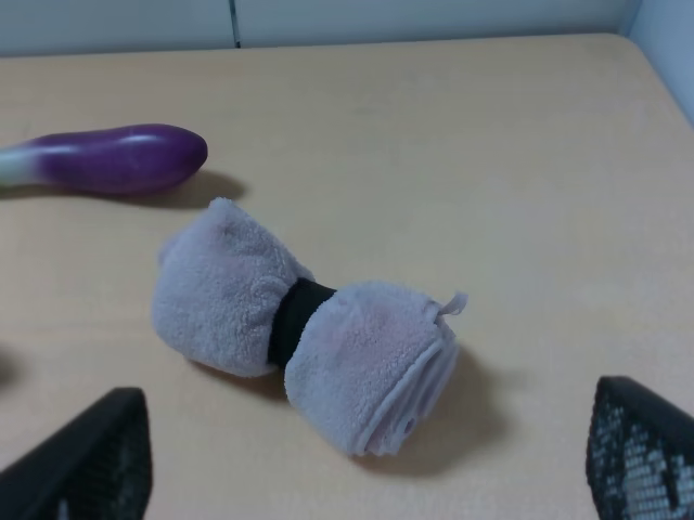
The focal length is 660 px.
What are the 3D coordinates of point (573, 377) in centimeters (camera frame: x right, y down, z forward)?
(14.3, 7.5, 42.5)

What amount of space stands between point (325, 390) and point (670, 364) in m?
0.236

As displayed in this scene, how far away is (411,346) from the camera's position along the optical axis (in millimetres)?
336

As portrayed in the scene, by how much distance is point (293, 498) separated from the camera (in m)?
0.372

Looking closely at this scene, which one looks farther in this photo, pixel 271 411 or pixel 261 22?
pixel 261 22

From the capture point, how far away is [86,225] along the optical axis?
51.7 centimetres

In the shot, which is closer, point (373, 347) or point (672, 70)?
point (373, 347)

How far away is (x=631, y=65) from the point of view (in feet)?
2.153

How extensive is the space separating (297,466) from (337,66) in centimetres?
41.9

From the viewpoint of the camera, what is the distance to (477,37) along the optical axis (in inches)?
27.97

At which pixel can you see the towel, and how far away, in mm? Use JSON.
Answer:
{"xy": [217, 287], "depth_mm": 369}

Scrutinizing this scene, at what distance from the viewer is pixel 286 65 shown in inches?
26.10

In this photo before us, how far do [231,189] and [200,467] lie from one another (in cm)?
23.9

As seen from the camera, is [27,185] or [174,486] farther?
[27,185]

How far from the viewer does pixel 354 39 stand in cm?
70.8

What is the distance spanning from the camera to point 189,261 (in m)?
0.375

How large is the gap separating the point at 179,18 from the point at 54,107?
16.2cm

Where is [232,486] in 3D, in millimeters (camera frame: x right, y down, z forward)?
(-66, 129, 378)
